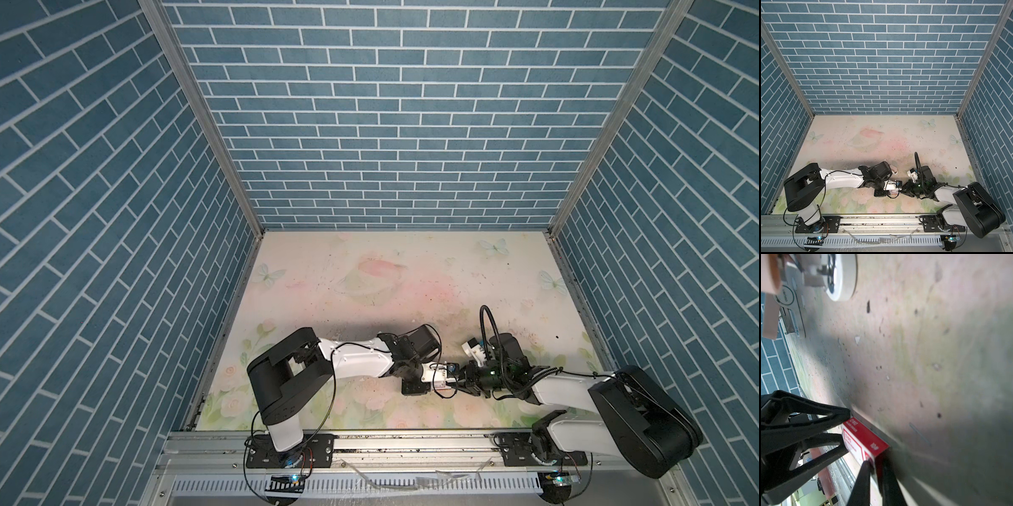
Camera distance of point (786, 490)? No need to be exact.
10 centimetres
Estimate depth: point (849, 420). No need to be exact.
12 centimetres
Point (786, 490) to point (849, 328), how far? No need to be exact.
12 centimetres
